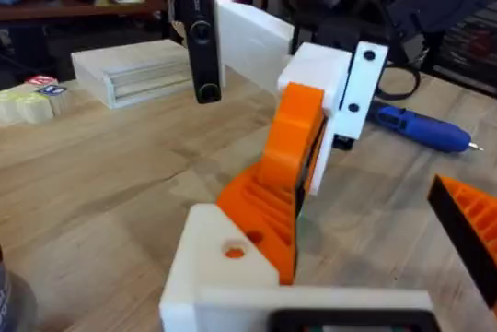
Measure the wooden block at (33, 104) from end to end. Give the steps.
Real span ~ 3.9 cm
Edges: (30, 94), (39, 122)
Span in pixels = sqrt((39 - 30)**2 + (122 - 94)**2) = 29 px
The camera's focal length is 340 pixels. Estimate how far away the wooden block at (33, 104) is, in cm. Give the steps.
Depth = focal length * real span / span in pixels = 340 * 3.9 / 29 = 45.7 cm
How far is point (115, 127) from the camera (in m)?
0.487
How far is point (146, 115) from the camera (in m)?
0.523
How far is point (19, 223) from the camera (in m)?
0.333
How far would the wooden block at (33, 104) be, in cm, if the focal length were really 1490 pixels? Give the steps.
Depth = focal length * real span / span in pixels = 1490 * 3.9 / 29 = 200.4 cm
